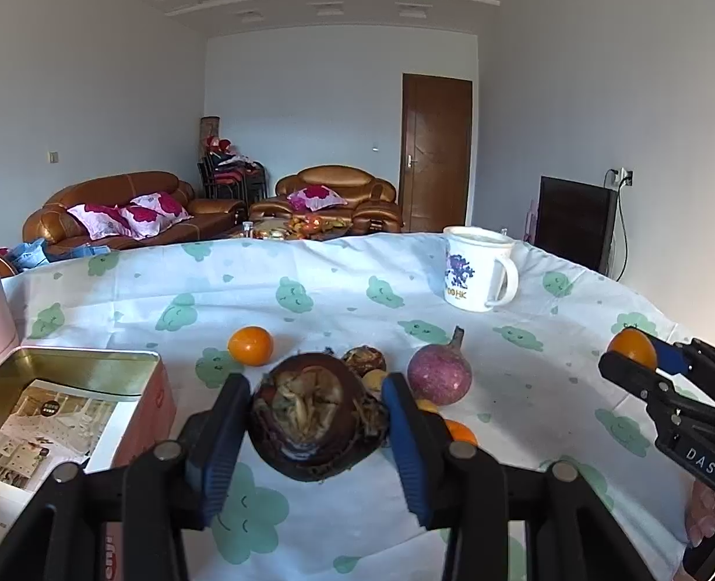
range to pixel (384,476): 199 millimetres
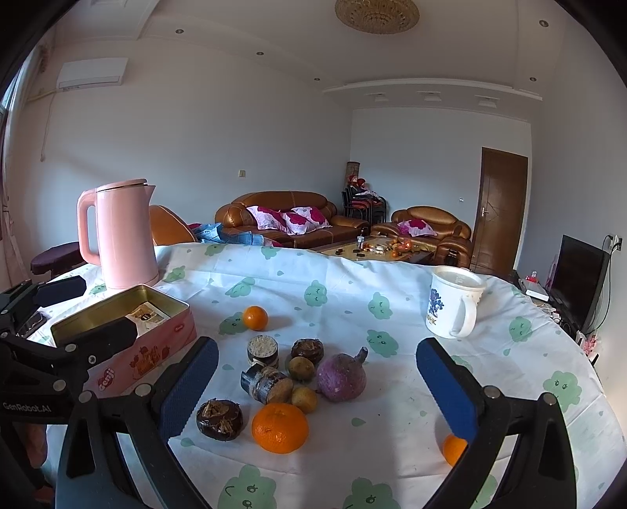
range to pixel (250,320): 326 millimetres
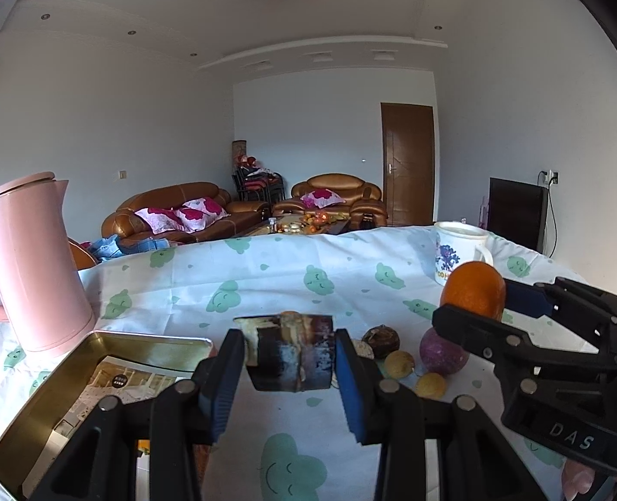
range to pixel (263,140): 4352 millimetres
